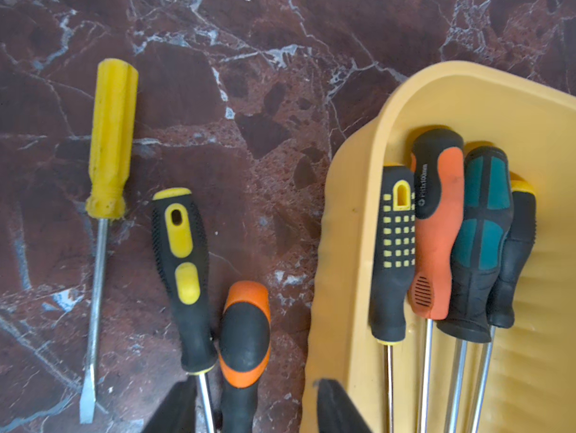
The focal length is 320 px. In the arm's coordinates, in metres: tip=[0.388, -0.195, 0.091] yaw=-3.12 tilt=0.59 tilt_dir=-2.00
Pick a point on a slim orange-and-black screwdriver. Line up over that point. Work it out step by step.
Slim orange-and-black screwdriver: pixel (244, 352)
Spot straight below the gripper: (219, 335)
Offset right in the image ≈ 0.011 m
Offset up in the image ≈ -0.007 m
Image right, in the arm's axes = (cos(yaw), sin(yaw)) = (cos(-3.12), sin(-3.12)) = (-1.000, -0.022)
Image up, in the arm's axes = (-sin(yaw), cos(yaw)) = (0.022, -1.000)
Move = offset right * image right + offset up * image up = 0.011 * (-1.000, -0.022) + (-0.007) * (0.022, -1.000) = (-0.011, 0.007) m
Target = tip + move = (0.388, -0.195) + (-0.011, 0.007) = (0.377, -0.188) m
Length of the move = sqrt((-0.011)^2 + 0.007^2) = 0.013 m
Lined up before the move (within 0.02 m)? 0.013 < 0.02, so yes
